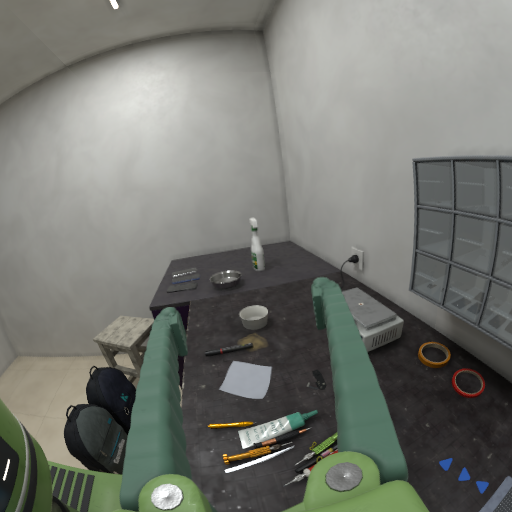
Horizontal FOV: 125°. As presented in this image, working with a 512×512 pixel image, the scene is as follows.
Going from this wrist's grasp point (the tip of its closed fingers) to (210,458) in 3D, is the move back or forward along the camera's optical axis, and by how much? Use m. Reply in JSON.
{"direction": "forward", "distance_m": 0.077}

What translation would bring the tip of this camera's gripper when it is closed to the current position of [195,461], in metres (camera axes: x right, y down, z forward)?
(-0.100, 0.311, 0.069)

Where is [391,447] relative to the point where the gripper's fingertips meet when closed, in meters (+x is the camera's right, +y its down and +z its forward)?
(0.046, -0.003, -0.185)

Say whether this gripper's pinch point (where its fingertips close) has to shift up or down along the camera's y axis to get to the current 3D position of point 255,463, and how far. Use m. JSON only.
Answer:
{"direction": "down", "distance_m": 0.297}

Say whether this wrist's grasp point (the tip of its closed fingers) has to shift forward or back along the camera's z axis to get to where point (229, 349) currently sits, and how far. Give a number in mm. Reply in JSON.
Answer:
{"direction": "forward", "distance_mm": 382}

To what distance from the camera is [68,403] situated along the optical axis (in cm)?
110.3

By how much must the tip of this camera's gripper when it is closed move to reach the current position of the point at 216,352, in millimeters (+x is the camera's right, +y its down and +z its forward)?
(-100, 209, 374)

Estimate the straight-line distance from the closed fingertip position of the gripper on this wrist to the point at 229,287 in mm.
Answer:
840

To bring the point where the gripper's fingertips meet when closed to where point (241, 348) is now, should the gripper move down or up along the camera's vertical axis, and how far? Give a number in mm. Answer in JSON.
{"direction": "down", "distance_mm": 199}

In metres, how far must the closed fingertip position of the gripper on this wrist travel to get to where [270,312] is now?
0.599

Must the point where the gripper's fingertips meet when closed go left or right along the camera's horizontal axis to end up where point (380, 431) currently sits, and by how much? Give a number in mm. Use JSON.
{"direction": "right", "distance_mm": 46}

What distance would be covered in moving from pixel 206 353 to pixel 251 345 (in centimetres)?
12.7

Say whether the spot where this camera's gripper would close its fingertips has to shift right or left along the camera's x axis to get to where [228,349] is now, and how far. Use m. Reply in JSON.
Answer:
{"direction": "left", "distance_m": 0.067}

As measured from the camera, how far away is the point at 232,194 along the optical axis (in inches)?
63.96

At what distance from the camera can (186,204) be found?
1.576 m

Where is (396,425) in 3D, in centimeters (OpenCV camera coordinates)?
(26.5, 32.0, 30.4)

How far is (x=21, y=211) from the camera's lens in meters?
1.250

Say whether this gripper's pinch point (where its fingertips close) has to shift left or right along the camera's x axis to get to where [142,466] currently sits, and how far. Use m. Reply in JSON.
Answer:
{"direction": "left", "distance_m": 0.028}
